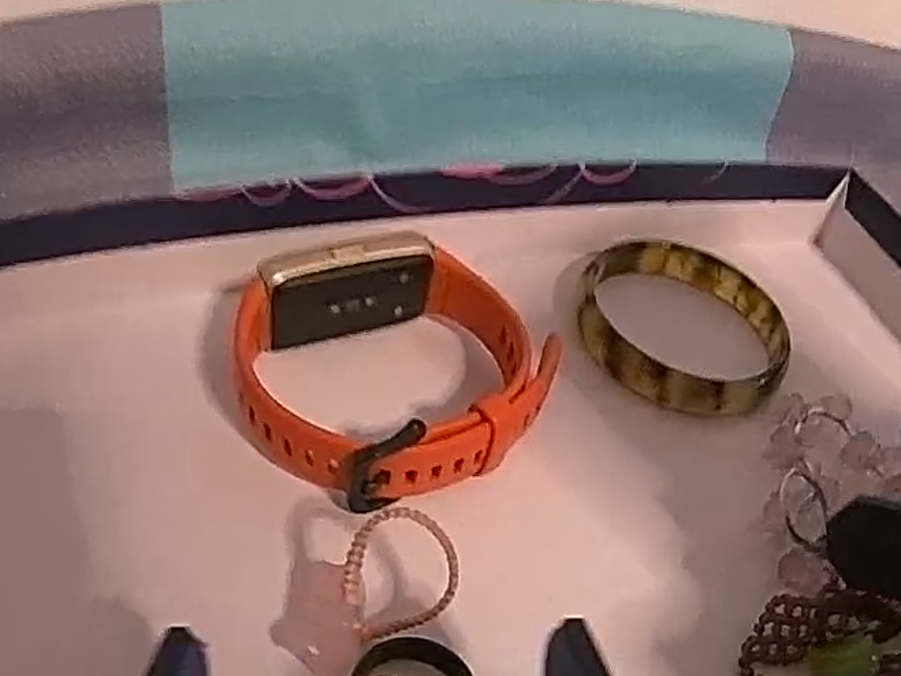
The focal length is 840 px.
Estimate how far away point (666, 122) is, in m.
0.307
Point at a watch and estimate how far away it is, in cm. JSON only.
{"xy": [362, 285], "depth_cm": 19.3}
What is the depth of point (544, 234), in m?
0.225
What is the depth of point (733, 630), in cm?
15.8
